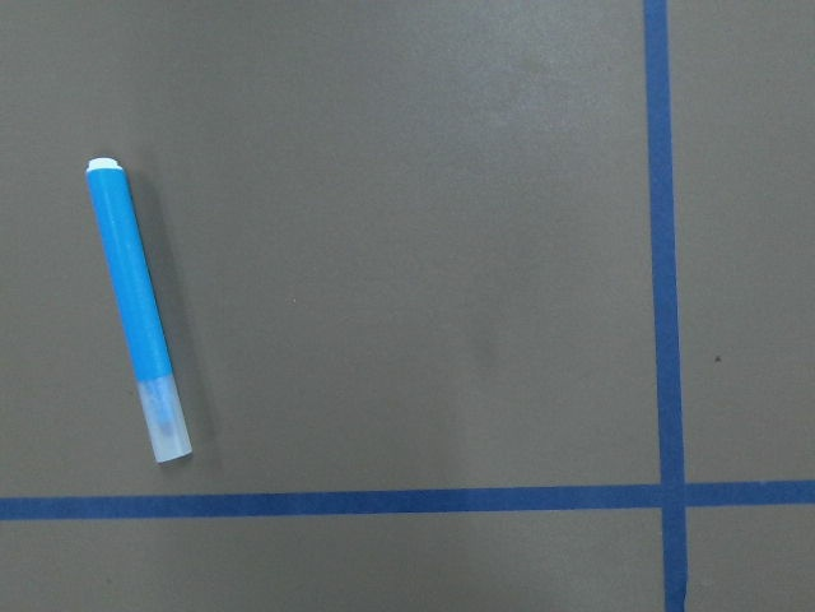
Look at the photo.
- The blue pen @ (106, 177): how long? Reply in plain English.
- Best guess, 133 millimetres.
